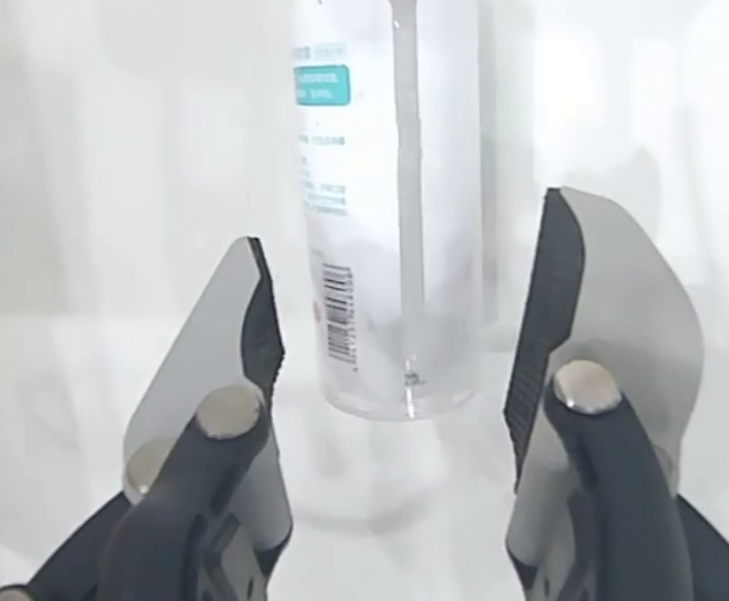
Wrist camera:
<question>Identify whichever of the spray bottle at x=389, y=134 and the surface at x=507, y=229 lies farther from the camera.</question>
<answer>the surface at x=507, y=229</answer>
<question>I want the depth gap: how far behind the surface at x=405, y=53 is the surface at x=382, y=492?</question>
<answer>85 mm</answer>
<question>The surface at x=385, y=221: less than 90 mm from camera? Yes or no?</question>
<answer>no</answer>
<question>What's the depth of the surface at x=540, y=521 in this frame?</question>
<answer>86 mm</answer>
